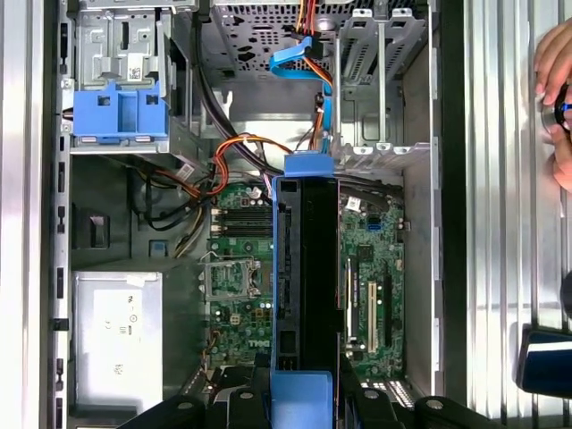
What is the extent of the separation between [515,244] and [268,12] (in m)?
0.41

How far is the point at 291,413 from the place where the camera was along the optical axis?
0.12 meters

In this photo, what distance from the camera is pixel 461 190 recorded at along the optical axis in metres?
0.29

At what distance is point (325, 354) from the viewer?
123mm

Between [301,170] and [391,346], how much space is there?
15.03 inches

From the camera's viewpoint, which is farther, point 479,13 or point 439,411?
point 479,13

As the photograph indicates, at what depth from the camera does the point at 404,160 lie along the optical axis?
0.38 meters

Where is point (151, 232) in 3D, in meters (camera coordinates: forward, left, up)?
(0.463, 0.177, -0.019)

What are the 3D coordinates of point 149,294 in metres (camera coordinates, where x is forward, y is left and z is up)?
(0.311, 0.120, -0.067)

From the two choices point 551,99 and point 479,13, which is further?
point 479,13

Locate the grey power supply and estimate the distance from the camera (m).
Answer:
(116, 336), 0.310 m

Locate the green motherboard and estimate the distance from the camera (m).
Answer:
(237, 295), 0.441 m

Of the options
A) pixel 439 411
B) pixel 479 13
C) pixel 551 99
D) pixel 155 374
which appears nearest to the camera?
pixel 439 411

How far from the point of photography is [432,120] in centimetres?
29.6

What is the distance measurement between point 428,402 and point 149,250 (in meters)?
0.42

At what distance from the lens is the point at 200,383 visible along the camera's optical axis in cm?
41.0

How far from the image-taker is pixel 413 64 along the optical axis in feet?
1.30

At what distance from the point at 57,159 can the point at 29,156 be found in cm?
23.4

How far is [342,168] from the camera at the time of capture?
42.5cm

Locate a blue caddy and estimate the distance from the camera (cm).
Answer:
(120, 113), 30.3 cm

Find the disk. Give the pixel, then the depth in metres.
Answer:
[308,286], 0.124 metres
